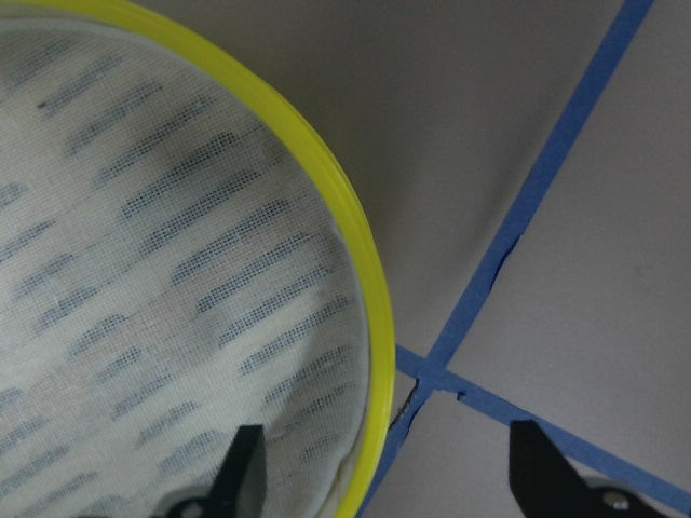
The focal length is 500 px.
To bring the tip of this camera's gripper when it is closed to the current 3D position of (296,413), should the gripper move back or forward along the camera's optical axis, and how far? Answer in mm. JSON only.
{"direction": "forward", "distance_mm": 32}

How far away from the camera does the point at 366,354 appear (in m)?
0.181

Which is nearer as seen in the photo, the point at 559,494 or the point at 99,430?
the point at 559,494

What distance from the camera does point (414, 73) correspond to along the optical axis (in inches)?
7.43

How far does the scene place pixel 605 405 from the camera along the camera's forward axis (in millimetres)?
212

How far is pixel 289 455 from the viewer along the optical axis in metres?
0.194

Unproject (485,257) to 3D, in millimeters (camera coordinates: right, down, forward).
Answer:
(54, 1, 201)

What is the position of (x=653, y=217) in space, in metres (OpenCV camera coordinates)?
(0.120, -0.015, 0.198)

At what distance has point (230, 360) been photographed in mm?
190

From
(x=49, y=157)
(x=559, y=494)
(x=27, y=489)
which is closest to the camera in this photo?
(x=559, y=494)

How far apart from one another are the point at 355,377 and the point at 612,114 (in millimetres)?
140

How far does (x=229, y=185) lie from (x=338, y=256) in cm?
4.7

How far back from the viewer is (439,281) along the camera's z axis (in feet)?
0.666

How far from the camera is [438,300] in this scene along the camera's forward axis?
0.204 metres

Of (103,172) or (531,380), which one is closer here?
(103,172)

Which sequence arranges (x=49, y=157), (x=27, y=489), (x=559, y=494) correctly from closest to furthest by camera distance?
1. (x=559, y=494)
2. (x=49, y=157)
3. (x=27, y=489)

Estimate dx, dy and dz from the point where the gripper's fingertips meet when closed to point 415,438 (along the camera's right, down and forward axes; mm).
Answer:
(16, 19, 56)

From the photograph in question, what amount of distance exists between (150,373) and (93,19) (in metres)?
0.124

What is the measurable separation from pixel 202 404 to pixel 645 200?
19.1cm

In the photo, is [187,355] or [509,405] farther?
[509,405]

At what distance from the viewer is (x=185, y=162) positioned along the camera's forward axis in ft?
0.581

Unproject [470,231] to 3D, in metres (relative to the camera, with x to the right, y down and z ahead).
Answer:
(0.047, -0.010, 0.199)

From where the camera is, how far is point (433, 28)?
18.6 centimetres

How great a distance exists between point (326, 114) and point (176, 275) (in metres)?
0.083

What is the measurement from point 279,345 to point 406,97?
0.348ft

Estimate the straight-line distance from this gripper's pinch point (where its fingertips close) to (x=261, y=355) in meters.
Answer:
0.058

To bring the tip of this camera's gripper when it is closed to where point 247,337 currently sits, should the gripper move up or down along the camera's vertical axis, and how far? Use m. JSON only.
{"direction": "up", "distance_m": 0.029}
